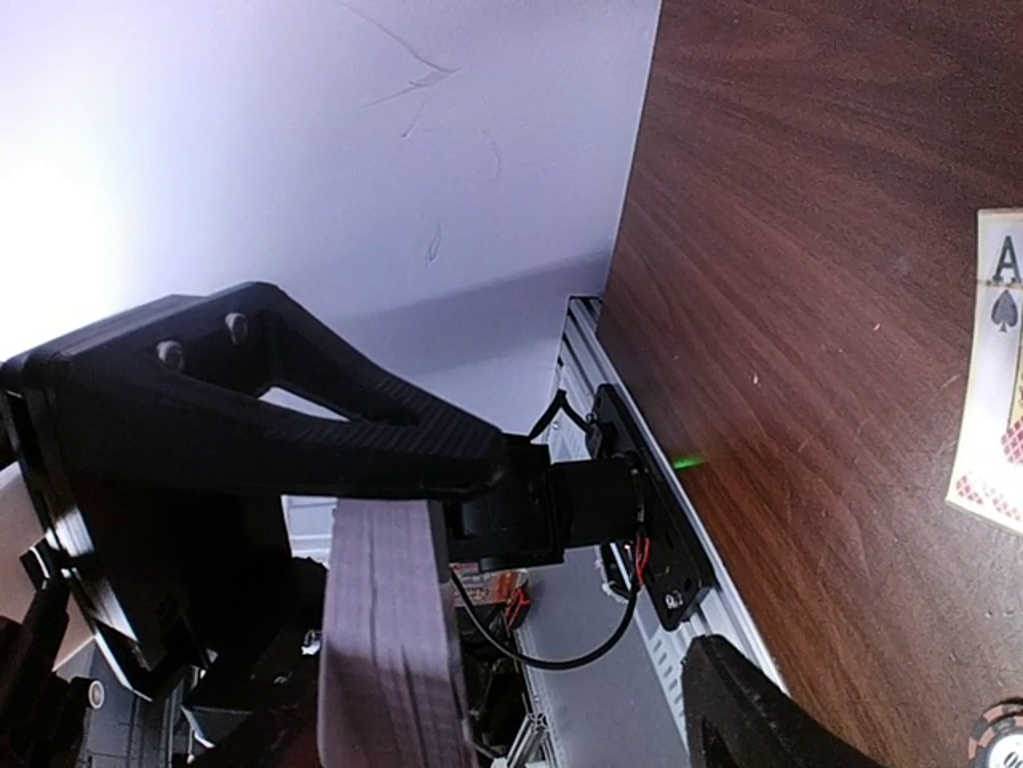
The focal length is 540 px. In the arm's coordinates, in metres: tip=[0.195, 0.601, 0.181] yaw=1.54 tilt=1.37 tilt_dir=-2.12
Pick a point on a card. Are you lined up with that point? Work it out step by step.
Card: at (985, 487)
Spot straight below the gripper: (994, 544)
Gap right in the picture ≈ 0.006 m
Gap up in the picture ≈ 0.022 m
Picture right, in the arm's axes = (cos(yaw), sin(yaw)) = (cos(1.54), sin(1.54)) = (0.031, 1.000)
Picture up, in the arm's axes = (-sin(yaw), cos(yaw)) = (-1.000, 0.031)
Move = gap right × picture right + gap up × picture up = 0.006 × (0.031, 1.000) + 0.022 × (-1.000, 0.031) = (-0.022, 0.007) m
Target = tip + move = (0.195, 0.601) + (-0.022, 0.007) = (0.173, 0.608) m
Length of the move = √((-0.022)² + 0.007²) = 0.023 m
Lined up (within 0.02 m)? 0.023 ≥ 0.02, so no
